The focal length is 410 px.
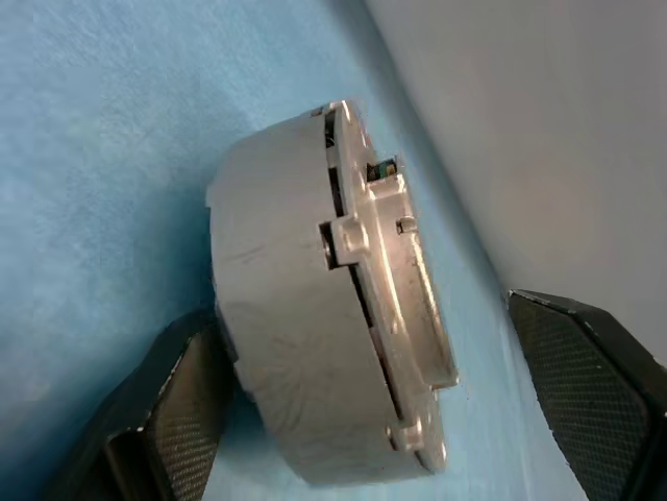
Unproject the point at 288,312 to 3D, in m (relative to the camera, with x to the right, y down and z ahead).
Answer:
(-0.009, 0.011, 0.076)

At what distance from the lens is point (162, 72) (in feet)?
0.395

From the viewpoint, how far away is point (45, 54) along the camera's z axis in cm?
9.1

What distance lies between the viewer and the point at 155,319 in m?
0.094

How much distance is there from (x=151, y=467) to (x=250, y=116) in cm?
12.6

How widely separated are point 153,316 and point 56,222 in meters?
0.028

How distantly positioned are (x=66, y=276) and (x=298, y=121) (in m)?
0.061

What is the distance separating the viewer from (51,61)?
3.60 inches

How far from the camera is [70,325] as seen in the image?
8.0 centimetres

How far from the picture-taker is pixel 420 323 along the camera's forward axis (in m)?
0.086

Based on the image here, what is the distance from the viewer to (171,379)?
67 mm

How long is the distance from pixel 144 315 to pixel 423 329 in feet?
0.205

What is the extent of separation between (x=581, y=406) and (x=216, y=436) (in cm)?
7.1

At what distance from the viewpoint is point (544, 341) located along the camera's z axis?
0.284ft

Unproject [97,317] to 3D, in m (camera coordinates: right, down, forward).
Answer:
(-0.050, 0.013, 0.085)

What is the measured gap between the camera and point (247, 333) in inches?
3.04

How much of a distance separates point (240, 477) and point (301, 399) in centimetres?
3.4

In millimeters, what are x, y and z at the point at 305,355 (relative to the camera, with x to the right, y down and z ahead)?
(-6, 19, 77)
